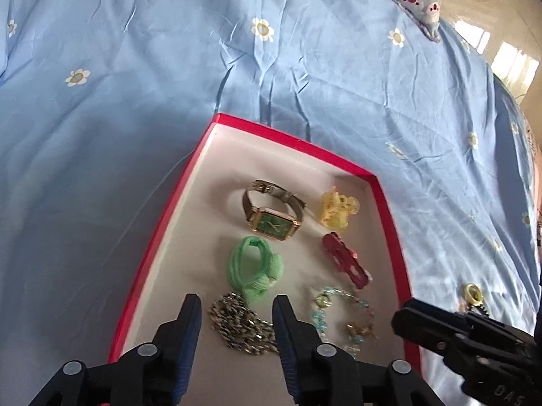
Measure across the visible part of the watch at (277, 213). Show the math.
Actual size ≈ 5.3 cm
Edges: (242, 198), (301, 224)
Apparent size = √((301 - 242)² + (224 - 198)²) = 64 px
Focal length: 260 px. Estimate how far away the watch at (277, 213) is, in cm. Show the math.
Distance from the camera = focal length · actual size / apparent size = 260 · 5.3 / 64 = 21.5 cm
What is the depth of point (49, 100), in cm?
27.7
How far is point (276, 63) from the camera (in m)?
0.361
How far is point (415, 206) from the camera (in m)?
0.299
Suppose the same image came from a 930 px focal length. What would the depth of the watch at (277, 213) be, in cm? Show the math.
Distance from the camera = focal length · actual size / apparent size = 930 · 5.3 / 64 = 77.0 cm
